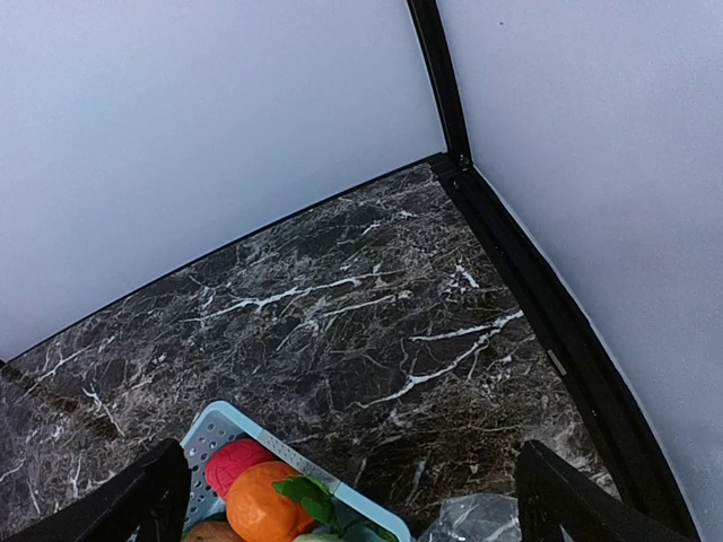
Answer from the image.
Which would the camera see as farther away: the point at 541,403 or the point at 73,54? -> the point at 73,54
What's the distance between the point at 541,403 and the point at 102,379? -> approx. 60.5 centimetres
How far off is the point at 379,172 from the point at 258,167? -> approx. 18.8 centimetres
Distance, the point at 123,31 to the point at 73,54? -> approx. 8.0 centimetres
what is distance of the point at 379,172 to the camera -> approx. 59.5 centimetres
In terms of distance to the camera, which is greater: the point at 123,31 or the point at 449,80? -> the point at 449,80
